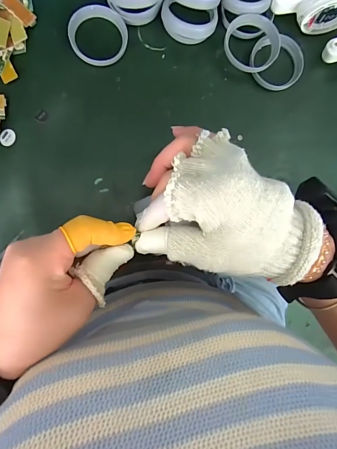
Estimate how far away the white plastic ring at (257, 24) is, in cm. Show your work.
Endpoints: (252, 13), (252, 74)
Actual size ≈ 6.5 cm
Apparent size = 74 - 13 = 61 px
Focal length ≈ 320 px
Depth = focal length × actual size / apparent size = 320 × 6.5 / 61 = 34.1 cm
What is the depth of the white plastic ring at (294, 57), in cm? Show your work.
Endpoints: (279, 33), (279, 90)
Actual size ≈ 6.3 cm
Apparent size = 90 - 33 = 57 px
Depth = focal length × actual size / apparent size = 320 × 6.3 / 57 = 35.4 cm
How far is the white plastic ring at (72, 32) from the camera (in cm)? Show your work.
Endpoints: (97, 4), (97, 66)
Actual size ≈ 6.5 cm
Apparent size = 66 - 4 = 62 px
Depth = focal length × actual size / apparent size = 320 × 6.5 / 62 = 33.5 cm
